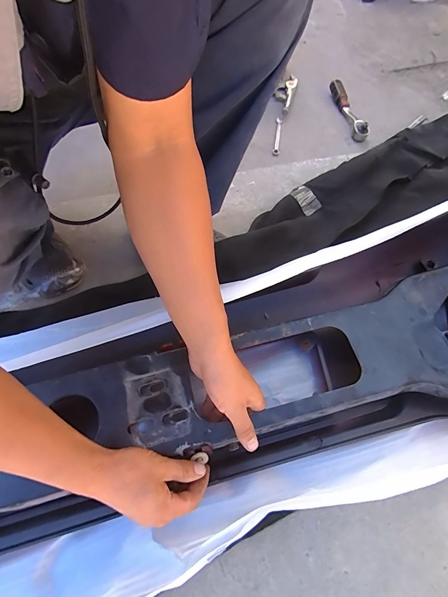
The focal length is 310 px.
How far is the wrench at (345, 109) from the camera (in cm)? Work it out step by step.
Opposite edges: (333, 79), (364, 140)
Real size across the line of sight ≈ 19.3 cm
Size in the image = √((364 − 333)² + (140 − 79)²) = 68 px
Depth = focal length × real size ÷ size in the image = 310 × 19.3 ÷ 68 = 88.0 cm
